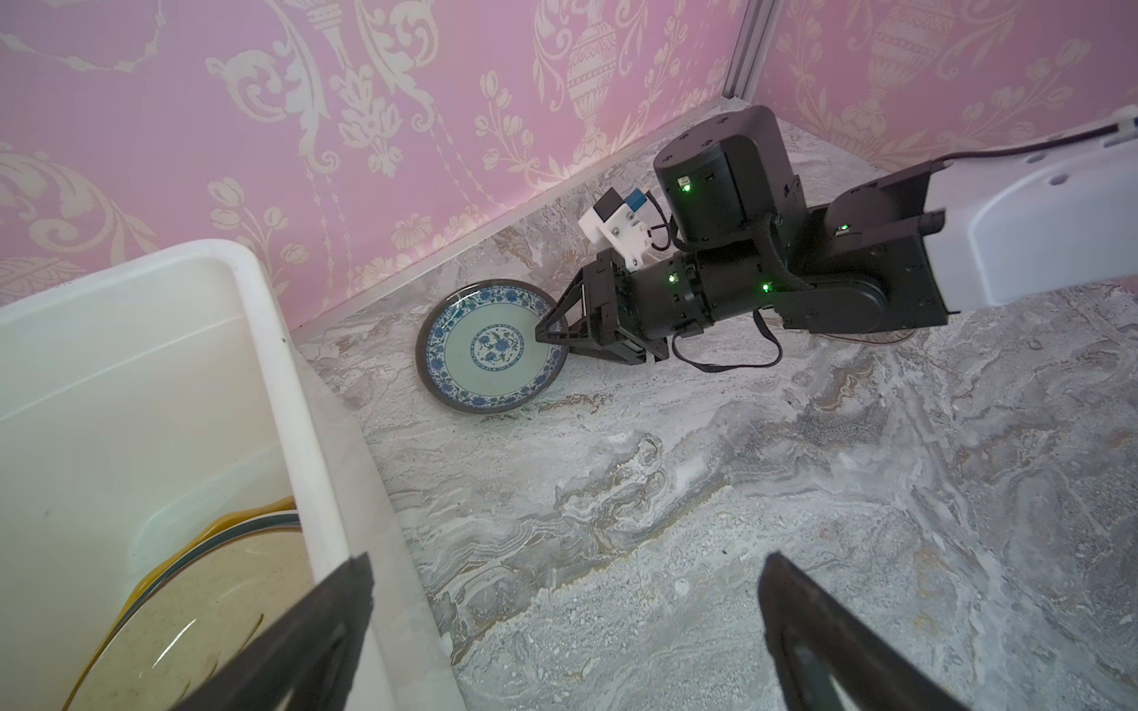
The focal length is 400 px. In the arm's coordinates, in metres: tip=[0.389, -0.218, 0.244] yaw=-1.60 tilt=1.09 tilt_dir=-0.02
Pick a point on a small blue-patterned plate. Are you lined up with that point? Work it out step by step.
Small blue-patterned plate: at (483, 364)
Spot straight below the gripper: (571, 626)
Offset right in the picture ≈ -0.085 m
Offset up in the picture ≈ 0.206 m
Picture right, in the arm's axes = (cos(yaw), sin(yaw)) = (cos(-1.60), sin(-1.60)) = (-0.029, -1.000)
Picture up, in the arm's axes = (-sin(yaw), cos(yaw)) = (1.000, -0.029)
Move = offset right × picture right + offset up × picture up = -0.085 × (-0.029, -1.000) + 0.206 × (1.000, -0.029) = (0.208, 0.079) m
New position = tip + move = (0.389, -0.218) + (0.208, 0.079) = (0.597, -0.139) m
Length of the move = √(0.208² + 0.079²) = 0.222 m
Lined up (within 0.02 m)? 0.222 ≥ 0.02, so no
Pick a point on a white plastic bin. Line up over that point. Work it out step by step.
White plastic bin: at (163, 428)
Spot straight below the gripper: (571, 626)
Offset right in the picture ≈ -0.296 m
Offset up in the picture ≈ 0.111 m
Picture right, in the arm's axes = (cos(yaw), sin(yaw)) = (cos(-1.60), sin(-1.60)) = (-0.029, -1.000)
Picture up, in the arm's axes = (-sin(yaw), cos(yaw)) = (1.000, -0.029)
Move = offset right × picture right + offset up × picture up = -0.296 × (-0.029, -1.000) + 0.111 × (1.000, -0.029) = (0.120, 0.293) m
New position = tip + move = (0.389, -0.218) + (0.120, 0.293) = (0.509, 0.075) m
Length of the move = √(0.120² + 0.293²) = 0.317 m
Already lined up (within 0.02 m)? 0.317 ≥ 0.02, so no
